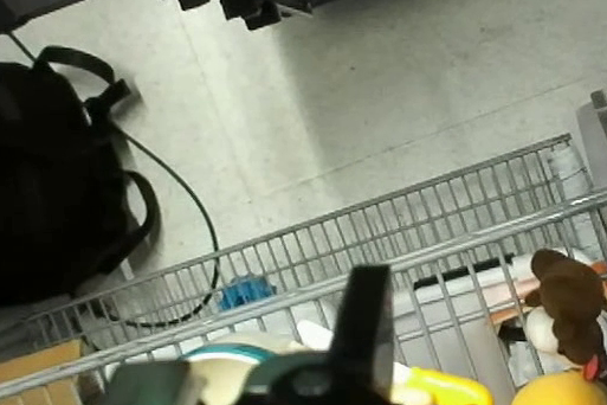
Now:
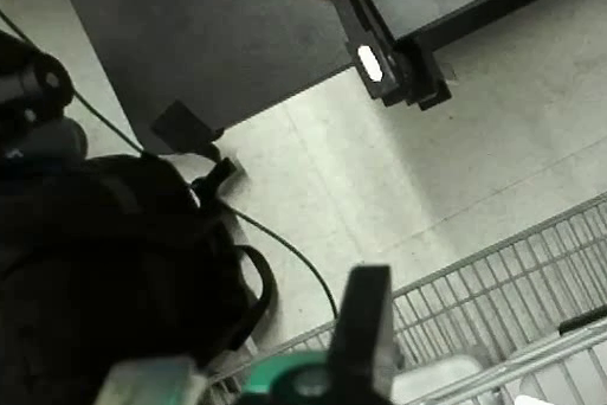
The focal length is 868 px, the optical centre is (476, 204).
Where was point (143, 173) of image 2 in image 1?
[32, 83]
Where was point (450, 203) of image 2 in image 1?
[342, 154]
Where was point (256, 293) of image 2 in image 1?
[138, 220]
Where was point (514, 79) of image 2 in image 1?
[419, 38]
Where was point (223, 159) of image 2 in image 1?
[117, 80]
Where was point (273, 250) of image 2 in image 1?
[161, 180]
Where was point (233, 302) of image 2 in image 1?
[112, 225]
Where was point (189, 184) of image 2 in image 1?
[83, 102]
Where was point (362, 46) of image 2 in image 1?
out of view
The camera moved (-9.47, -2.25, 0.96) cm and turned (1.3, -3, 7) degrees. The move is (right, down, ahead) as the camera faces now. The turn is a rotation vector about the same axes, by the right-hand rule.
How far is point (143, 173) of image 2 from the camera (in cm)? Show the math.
Match in image 1: (32, 83)
Lens distortion: small
Without the rotation = (32, 83) rotated by (-1.3, 3, -7) degrees = (79, 156)
Disparity in x = 79 - 143 = -64 px
Pixels from centre = 79 - 476 = -397 px
Depth = (focal length × move right - pixels from centre × move ahead) / disparity = (868 × (-9.47) - (-397) × 0.96) / (-64) = (-8219.96 - (-381.12)) / (-64) = -7838.84 / (-64) = 122.5 cm
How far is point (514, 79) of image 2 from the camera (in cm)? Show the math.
Match in image 1: (419, 38)
Lens distortion: small
Without the rotation = (419, 38) rotated by (-1.3, 3, -7) degrees = (446, 64)
Disparity in x = 446 - 514 = -68 px
Pixels from centre = 446 - 476 = -30 px
Depth = (focal length × move right - pixels from centre × move ahead) / disparity = (868 × (-9.47) - (-30) × 0.96) / (-68) = (-8219.96 - (-28.8)) / (-68) = -8191.16 / (-68) = 120.5 cm
